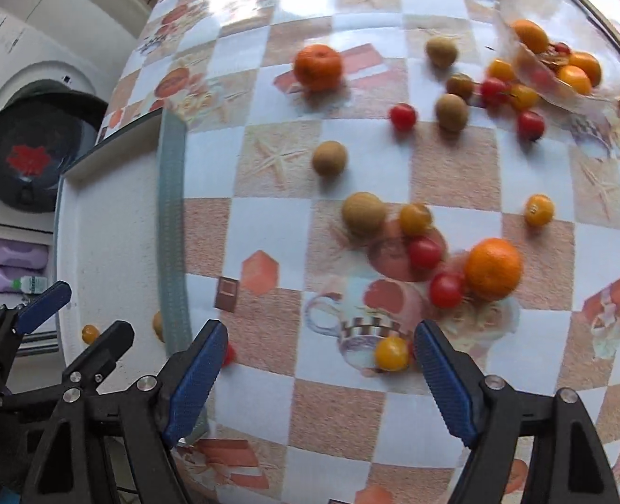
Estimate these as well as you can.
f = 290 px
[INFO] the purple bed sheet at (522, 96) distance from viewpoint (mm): Not in view
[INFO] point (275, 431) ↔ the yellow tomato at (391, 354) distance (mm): 113
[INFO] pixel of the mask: Not visible
